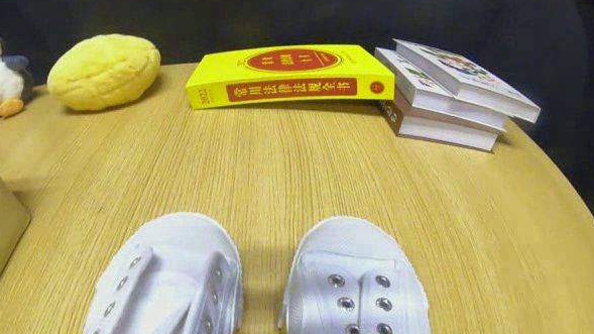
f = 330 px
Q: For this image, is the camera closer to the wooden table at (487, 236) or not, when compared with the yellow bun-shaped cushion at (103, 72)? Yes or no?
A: yes
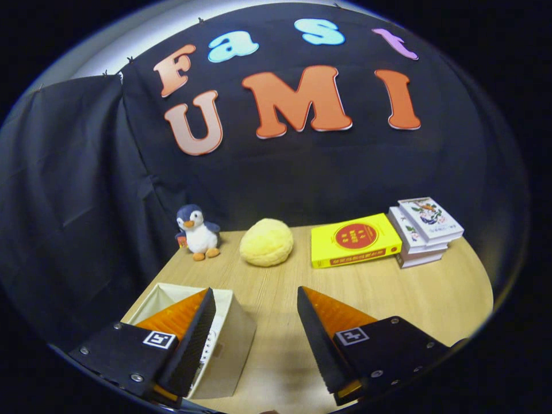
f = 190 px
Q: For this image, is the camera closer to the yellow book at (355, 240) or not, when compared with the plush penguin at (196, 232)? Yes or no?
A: yes
